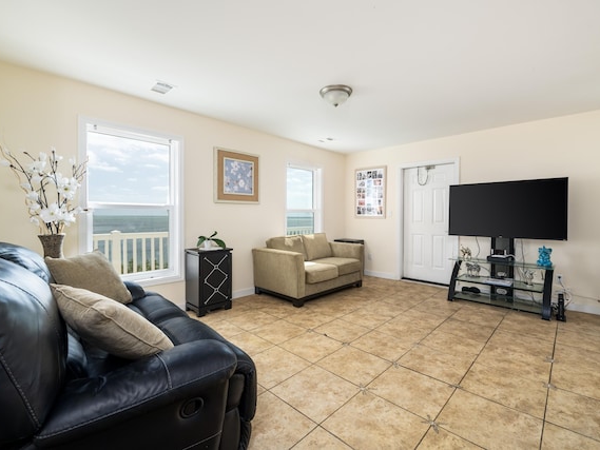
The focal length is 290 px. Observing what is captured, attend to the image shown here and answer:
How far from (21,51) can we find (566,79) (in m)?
4.57

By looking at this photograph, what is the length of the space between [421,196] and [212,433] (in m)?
4.58

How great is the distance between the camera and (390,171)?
5098 mm

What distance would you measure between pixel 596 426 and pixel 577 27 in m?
2.46

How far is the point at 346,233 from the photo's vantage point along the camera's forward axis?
582cm

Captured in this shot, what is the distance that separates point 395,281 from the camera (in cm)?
492

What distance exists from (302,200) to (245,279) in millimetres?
1782

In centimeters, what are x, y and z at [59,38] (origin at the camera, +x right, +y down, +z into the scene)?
(-172, -134, 214)

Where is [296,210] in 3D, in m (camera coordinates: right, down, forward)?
(-0.04, -0.25, 4.99)

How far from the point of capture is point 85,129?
2.88m

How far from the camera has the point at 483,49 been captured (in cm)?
212

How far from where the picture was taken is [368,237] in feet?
17.9

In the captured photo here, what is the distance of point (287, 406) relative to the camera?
1773 mm

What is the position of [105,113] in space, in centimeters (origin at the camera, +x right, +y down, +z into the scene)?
(-195, -112, 298)

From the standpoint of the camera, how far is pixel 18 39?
2.16 meters

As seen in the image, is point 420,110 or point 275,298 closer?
point 420,110

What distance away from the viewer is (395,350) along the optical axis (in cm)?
246

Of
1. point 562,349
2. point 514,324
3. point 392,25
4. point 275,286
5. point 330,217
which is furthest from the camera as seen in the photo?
point 330,217

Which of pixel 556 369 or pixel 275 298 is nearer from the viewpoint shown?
pixel 556 369

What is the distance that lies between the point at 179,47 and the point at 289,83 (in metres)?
0.97

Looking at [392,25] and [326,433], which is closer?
[326,433]

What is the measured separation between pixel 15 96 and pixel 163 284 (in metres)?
2.16

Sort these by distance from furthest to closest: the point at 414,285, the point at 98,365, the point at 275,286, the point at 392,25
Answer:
the point at 414,285
the point at 275,286
the point at 392,25
the point at 98,365
